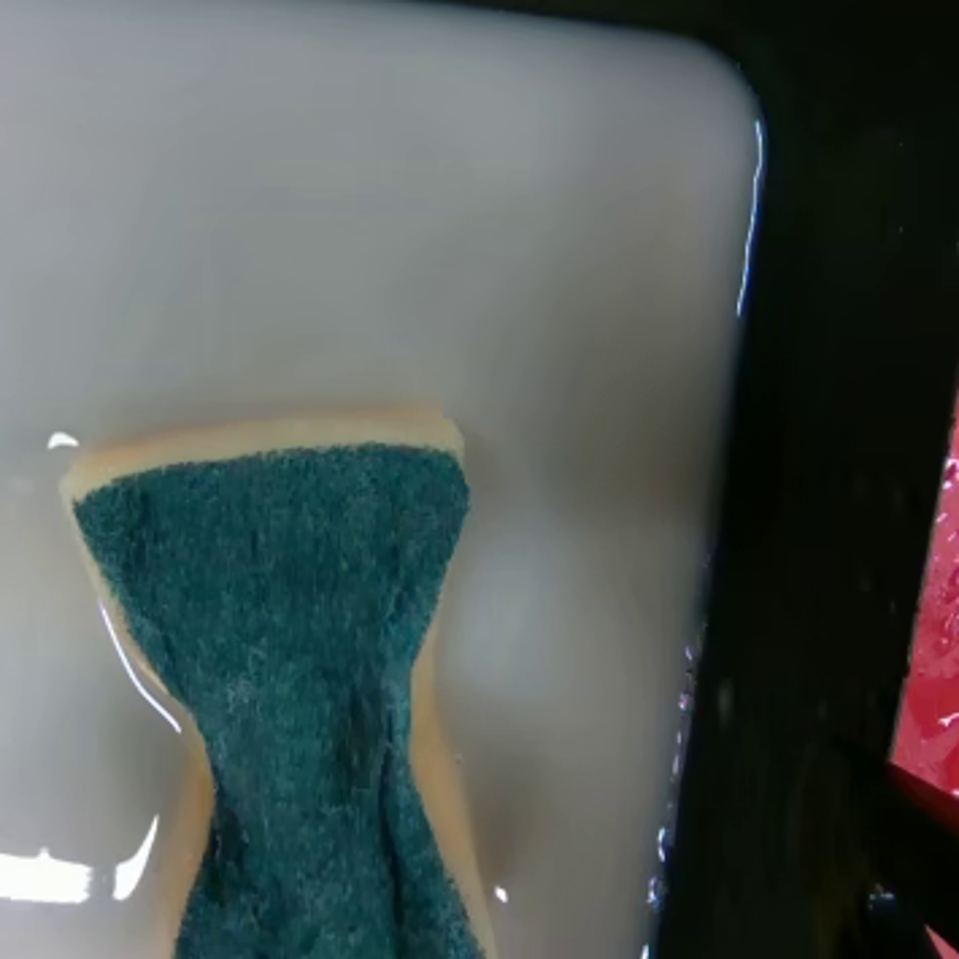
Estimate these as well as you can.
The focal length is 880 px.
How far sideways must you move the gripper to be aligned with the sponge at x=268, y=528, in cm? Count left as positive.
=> +1.2
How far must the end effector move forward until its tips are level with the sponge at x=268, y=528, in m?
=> 0.036
